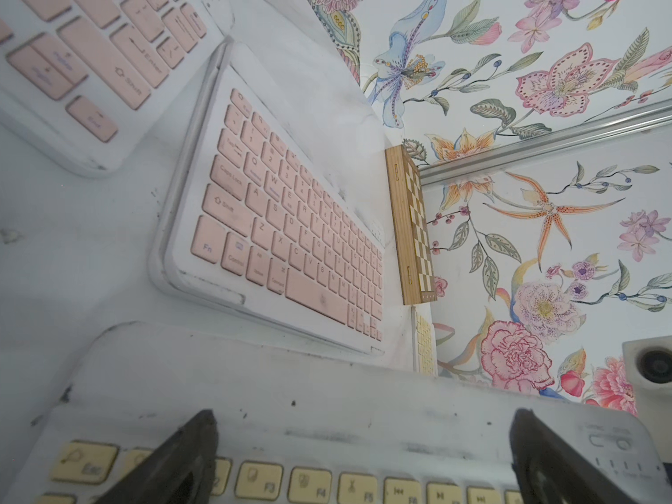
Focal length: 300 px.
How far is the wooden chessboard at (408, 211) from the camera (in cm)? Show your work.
Physical size ≈ 23.7 cm
Opposite edges: (400, 145), (420, 302)
Apparent size = √((420 − 400)² + (302 − 145)²) = 158 px
Distance = focal length × physical size ÷ apparent size = 300 × 23.7 ÷ 158 = 45.0 cm
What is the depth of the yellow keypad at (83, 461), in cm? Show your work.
Physical size ≈ 1.4 cm
Opposite edges: (57, 459), (111, 465)
Apparent size = √((111 − 57)² + (465 − 459)²) = 54 px
Distance = focal length × physical size ÷ apparent size = 300 × 1.4 ÷ 54 = 7.8 cm
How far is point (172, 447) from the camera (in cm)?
7.6
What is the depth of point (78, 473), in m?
0.08
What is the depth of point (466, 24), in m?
0.41
